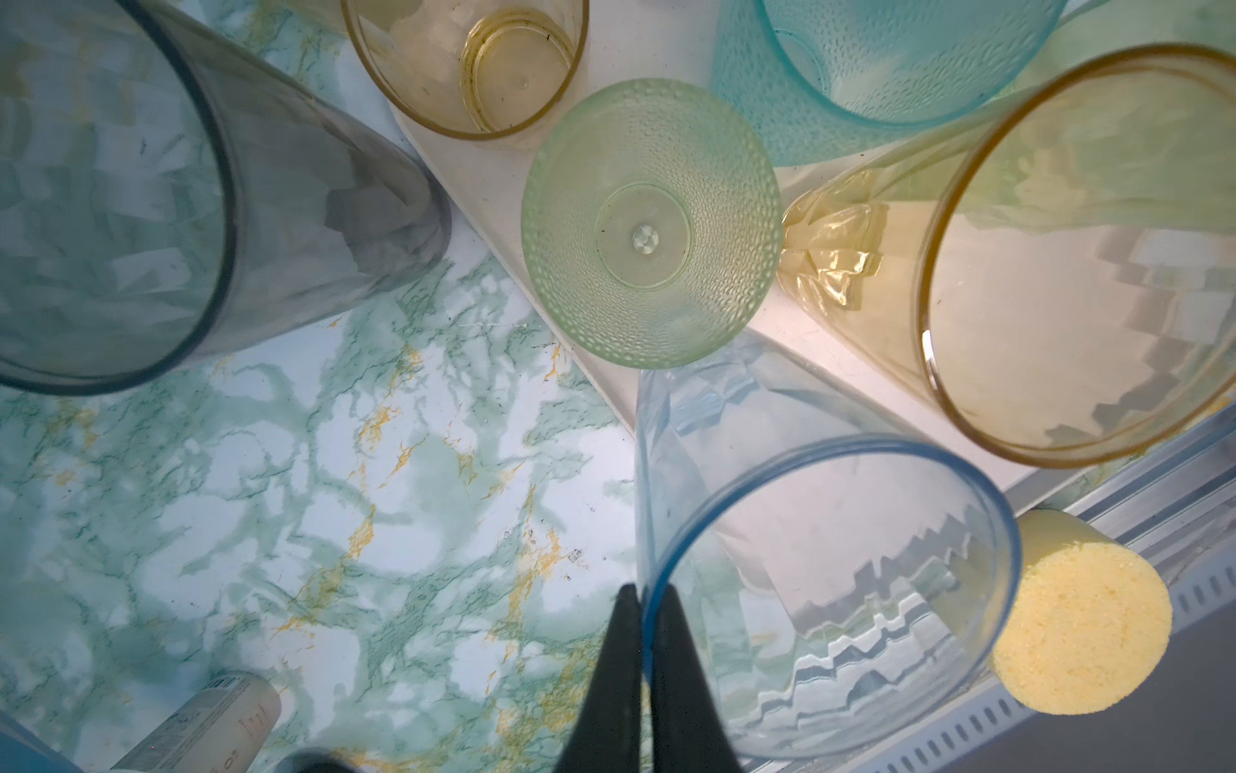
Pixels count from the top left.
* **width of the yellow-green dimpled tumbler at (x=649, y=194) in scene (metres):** 0.074
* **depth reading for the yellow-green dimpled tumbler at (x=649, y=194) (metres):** 0.125
